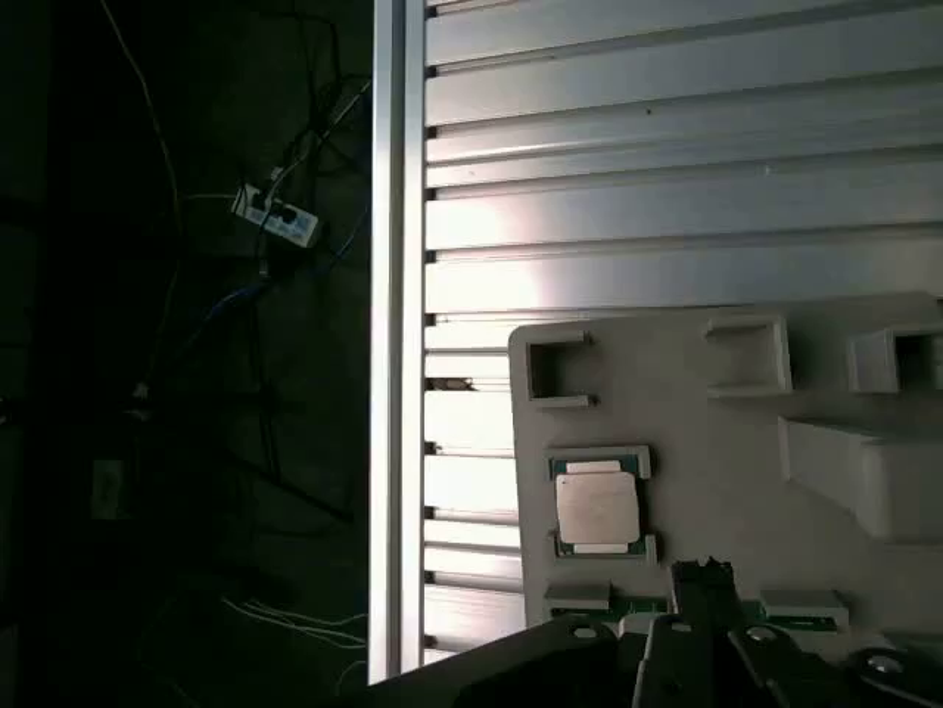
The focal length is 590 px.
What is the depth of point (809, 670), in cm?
9.4
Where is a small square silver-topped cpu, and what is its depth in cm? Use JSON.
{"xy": [597, 502], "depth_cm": 31.2}
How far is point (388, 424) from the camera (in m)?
0.361
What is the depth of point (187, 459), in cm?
144.1
